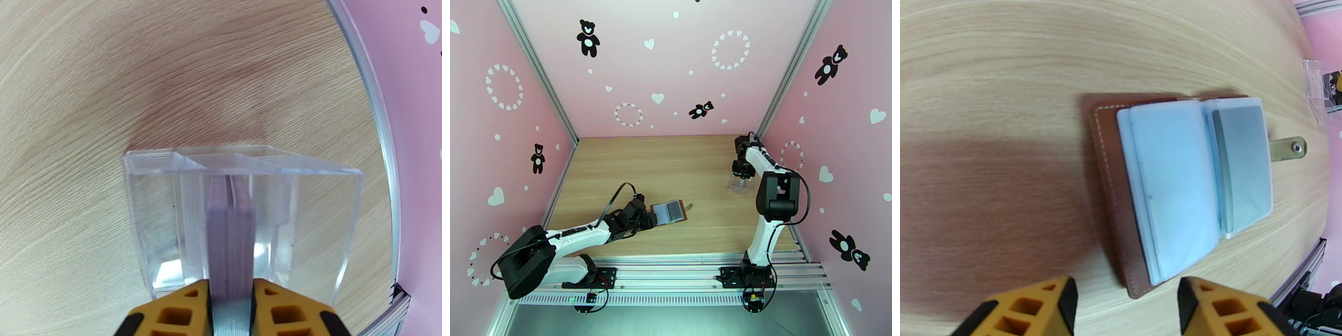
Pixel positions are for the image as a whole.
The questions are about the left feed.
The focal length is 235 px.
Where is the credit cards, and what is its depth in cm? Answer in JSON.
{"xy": [229, 232], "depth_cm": 6.9}
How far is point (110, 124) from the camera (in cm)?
12.9
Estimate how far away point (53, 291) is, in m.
0.14
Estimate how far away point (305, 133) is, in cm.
15.7
